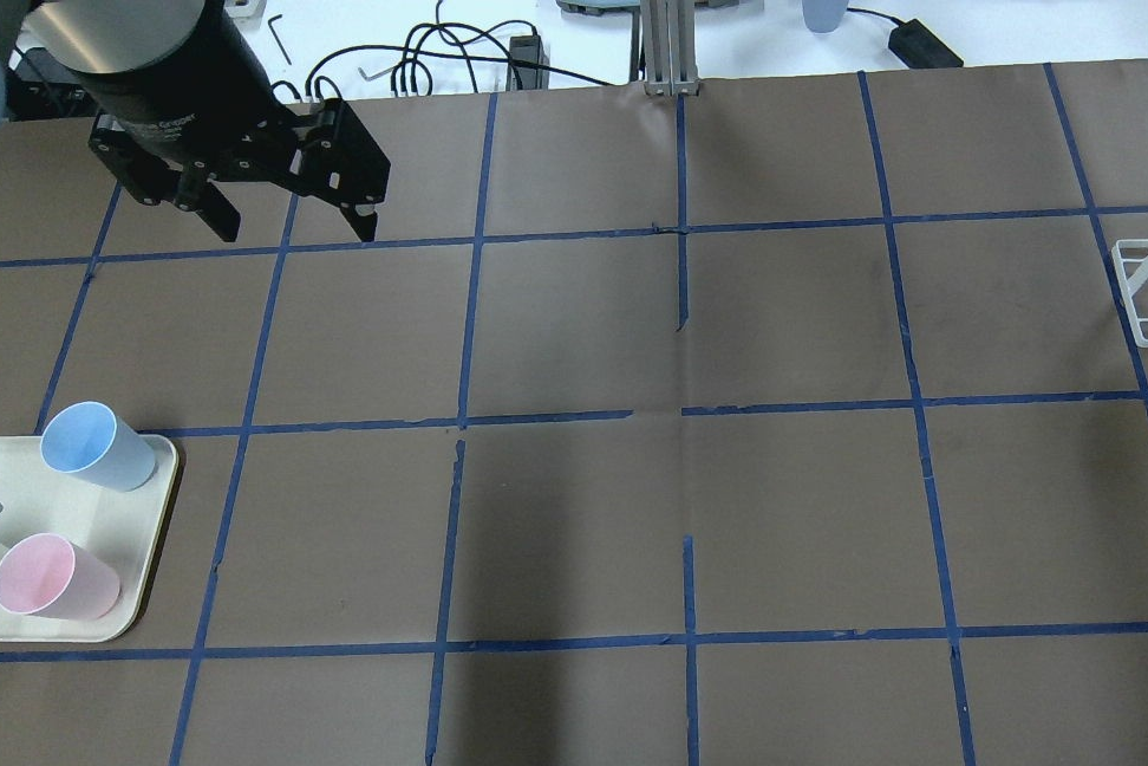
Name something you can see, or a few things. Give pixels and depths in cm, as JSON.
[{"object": "black power adapter", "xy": [910, 40], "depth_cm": 117.2}, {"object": "black allen key", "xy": [271, 20], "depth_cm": 129.1}, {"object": "blue cup on desk", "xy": [820, 15], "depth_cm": 118.4}]
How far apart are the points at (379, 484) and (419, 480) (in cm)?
4.3
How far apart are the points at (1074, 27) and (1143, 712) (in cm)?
95.1
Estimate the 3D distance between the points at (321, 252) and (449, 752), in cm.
60.3
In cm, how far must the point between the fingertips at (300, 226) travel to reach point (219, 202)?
4.8
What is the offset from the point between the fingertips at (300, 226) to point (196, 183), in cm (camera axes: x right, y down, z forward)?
-2.8, -0.7, -6.9
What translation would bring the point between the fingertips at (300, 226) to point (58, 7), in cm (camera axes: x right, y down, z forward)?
-0.6, -3.8, -20.5
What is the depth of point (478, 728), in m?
0.767
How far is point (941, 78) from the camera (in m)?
1.051
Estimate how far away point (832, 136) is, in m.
1.030
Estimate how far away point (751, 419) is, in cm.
87.4
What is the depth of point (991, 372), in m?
0.881
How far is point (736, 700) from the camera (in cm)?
76.2
